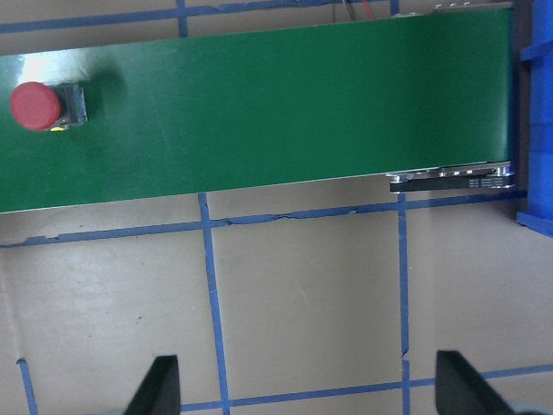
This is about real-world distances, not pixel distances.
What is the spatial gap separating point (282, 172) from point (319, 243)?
12.9 cm

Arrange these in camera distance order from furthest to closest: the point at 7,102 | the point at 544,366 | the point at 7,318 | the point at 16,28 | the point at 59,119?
the point at 544,366
the point at 7,318
the point at 16,28
the point at 7,102
the point at 59,119

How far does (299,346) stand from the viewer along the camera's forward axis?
1.760 ft

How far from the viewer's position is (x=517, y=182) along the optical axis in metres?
0.512

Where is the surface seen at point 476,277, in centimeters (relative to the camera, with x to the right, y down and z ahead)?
(25.0, 8.8, 53.1)

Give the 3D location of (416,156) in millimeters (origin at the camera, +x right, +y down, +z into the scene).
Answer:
(141, -51, 426)

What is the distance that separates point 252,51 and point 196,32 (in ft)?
0.331

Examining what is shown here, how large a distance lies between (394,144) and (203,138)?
0.622ft

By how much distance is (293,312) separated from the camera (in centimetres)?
52.8

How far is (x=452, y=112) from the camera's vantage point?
0.421 meters

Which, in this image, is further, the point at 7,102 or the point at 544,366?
the point at 544,366

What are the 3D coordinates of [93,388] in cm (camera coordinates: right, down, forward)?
(-23.4, 23.0, 53.4)

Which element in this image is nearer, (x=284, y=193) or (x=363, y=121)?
(x=363, y=121)

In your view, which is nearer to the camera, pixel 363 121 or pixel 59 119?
pixel 59 119

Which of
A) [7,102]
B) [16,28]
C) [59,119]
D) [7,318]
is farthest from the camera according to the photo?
[7,318]

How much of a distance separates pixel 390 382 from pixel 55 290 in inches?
17.22

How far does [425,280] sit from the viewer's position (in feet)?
1.734

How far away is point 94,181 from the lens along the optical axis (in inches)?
16.40

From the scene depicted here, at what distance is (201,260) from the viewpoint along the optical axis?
0.511 metres

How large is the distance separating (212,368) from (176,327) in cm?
7.1

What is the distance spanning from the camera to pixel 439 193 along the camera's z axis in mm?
510

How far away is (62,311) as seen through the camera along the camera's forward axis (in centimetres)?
51.4

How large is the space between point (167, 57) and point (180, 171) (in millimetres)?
108
